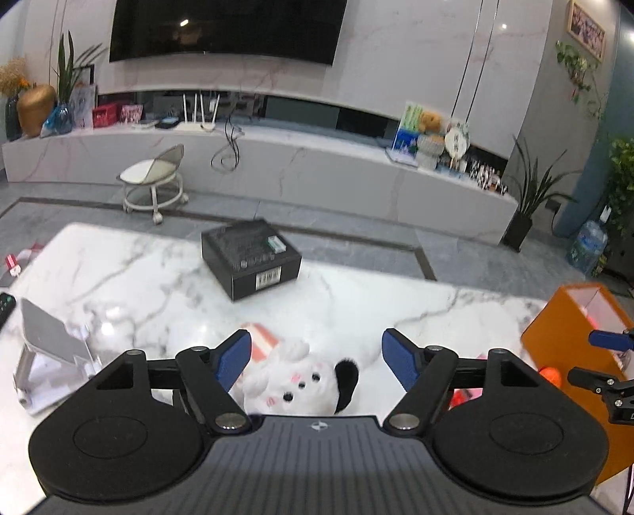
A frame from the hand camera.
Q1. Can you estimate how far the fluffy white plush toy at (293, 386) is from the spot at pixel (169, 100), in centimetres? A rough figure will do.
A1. about 166 centimetres

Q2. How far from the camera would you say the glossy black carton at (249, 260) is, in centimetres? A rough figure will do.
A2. about 36 centimetres

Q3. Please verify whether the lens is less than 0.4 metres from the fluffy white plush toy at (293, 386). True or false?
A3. true

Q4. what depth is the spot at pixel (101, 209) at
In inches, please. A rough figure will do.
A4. about 45 inches

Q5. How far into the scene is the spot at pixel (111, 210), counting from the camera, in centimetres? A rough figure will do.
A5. about 114 centimetres

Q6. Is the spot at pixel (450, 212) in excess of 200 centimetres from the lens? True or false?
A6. false

